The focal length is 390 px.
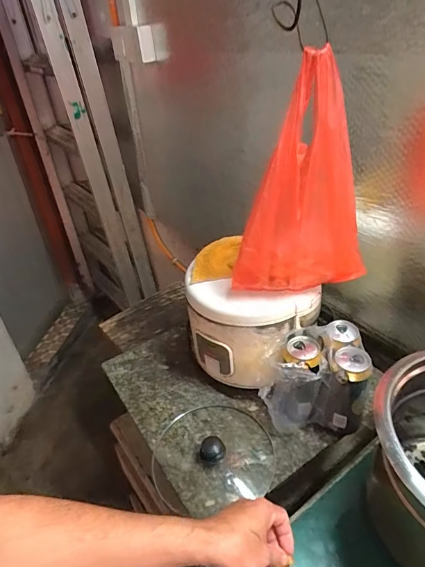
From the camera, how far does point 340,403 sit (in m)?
0.653

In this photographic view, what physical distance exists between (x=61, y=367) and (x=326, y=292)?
59.21 inches

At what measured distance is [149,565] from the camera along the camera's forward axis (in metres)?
0.392

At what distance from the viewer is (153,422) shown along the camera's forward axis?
2.483ft

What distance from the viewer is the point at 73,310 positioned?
86.14 inches

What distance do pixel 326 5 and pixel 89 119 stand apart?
100.1 cm

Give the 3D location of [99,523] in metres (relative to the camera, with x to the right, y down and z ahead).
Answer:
(-0.111, 0.235, 0.380)

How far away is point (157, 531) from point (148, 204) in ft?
4.192

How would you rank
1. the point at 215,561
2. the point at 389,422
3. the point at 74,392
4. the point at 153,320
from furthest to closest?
the point at 74,392 > the point at 153,320 > the point at 389,422 > the point at 215,561

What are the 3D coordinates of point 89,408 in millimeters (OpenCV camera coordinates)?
(-551, 561, 1743)

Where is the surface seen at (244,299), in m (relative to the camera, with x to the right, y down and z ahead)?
(0.056, 0.027, 0.668)

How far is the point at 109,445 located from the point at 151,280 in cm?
75.8

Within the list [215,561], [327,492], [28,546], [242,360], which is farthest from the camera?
[242,360]

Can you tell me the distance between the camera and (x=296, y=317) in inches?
26.86

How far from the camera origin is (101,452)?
1633 millimetres

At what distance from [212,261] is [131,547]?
469mm

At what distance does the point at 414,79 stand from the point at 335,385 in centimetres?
49.6

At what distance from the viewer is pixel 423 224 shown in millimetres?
674

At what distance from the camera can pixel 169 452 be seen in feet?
2.315

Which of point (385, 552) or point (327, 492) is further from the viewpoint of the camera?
point (327, 492)

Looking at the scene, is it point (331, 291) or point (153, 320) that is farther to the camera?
point (153, 320)

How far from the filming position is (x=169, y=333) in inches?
38.18

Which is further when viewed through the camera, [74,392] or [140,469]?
[74,392]
